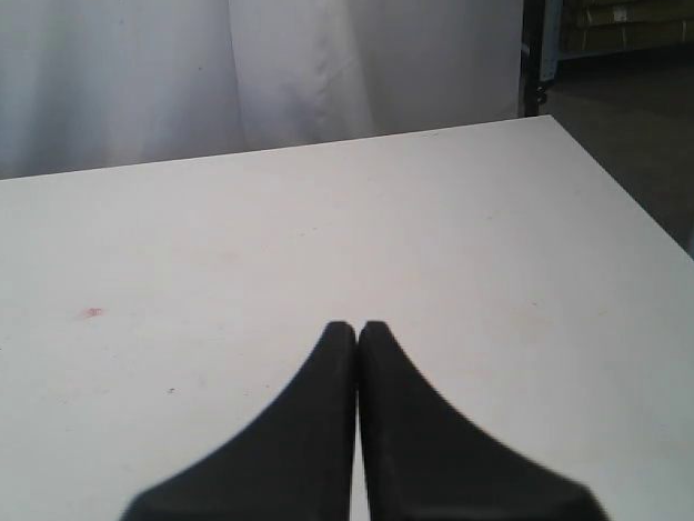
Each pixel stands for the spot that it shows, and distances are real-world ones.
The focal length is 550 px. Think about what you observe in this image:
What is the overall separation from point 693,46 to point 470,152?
9.994 feet

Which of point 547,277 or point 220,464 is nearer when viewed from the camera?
point 220,464

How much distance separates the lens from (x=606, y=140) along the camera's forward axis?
2.156m

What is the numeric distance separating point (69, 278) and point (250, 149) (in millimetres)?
392

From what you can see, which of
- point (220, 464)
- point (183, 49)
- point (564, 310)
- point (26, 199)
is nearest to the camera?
point (220, 464)

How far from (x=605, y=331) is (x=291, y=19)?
0.574 m

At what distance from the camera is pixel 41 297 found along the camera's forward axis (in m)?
0.478

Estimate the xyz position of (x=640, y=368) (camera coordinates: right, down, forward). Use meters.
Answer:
(0.185, 0.068, 0.351)

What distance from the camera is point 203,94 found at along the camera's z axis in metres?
0.777

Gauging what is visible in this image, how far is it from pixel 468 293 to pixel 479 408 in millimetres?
109

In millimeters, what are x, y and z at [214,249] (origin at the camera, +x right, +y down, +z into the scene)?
(-124, -11, 516)

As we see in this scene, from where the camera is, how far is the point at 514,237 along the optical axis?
1.581 ft

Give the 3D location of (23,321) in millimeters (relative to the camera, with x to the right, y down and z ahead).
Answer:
(-263, 49, 453)

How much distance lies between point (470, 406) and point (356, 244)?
199 millimetres

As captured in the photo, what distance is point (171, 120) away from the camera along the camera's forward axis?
793mm

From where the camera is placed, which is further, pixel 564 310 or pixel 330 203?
pixel 330 203

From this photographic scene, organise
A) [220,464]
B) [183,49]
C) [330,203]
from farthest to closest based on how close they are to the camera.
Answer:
[183,49], [330,203], [220,464]

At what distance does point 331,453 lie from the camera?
0.221 feet

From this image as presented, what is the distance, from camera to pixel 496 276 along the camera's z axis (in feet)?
1.448

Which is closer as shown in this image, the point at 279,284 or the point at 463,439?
the point at 463,439

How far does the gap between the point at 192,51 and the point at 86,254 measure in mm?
358

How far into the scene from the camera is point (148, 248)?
1.736ft

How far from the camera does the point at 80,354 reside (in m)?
0.415
